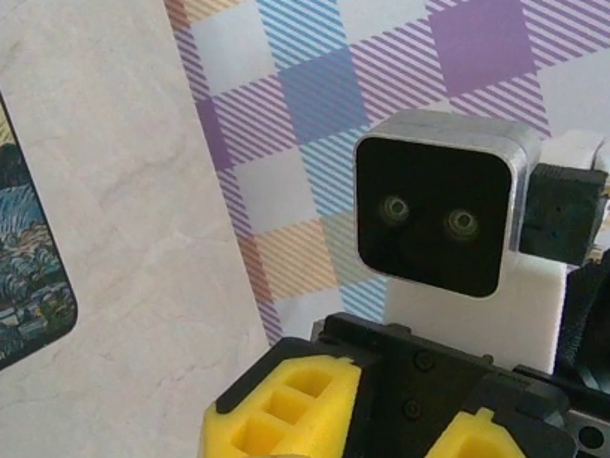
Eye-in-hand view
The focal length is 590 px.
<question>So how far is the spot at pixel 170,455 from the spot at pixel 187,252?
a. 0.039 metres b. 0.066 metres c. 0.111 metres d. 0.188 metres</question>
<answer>d.</answer>
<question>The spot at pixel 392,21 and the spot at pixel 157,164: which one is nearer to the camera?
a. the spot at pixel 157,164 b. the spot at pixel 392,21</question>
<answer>a.</answer>
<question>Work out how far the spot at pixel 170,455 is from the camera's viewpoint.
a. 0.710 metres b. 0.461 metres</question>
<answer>b.</answer>
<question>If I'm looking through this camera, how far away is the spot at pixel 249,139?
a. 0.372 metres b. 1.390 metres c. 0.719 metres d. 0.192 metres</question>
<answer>c.</answer>
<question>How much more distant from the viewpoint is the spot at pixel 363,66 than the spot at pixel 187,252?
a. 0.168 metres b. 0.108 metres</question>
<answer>b.</answer>
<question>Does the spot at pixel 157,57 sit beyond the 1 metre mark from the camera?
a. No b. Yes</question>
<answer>a.</answer>
